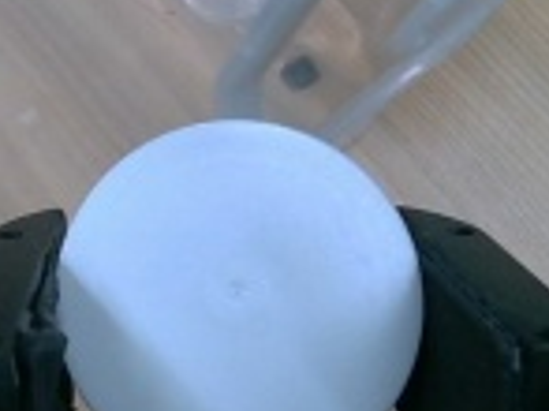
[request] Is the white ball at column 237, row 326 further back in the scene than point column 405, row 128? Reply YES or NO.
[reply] NO
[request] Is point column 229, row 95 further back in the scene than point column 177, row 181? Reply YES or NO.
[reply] YES
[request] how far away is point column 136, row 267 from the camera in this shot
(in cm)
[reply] 8.0 cm, roughly.
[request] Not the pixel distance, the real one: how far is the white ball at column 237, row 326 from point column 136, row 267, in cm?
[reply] Somewhere around 1.2 cm.
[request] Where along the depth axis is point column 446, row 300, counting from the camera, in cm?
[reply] The camera is 8.3 cm from point column 446, row 300.
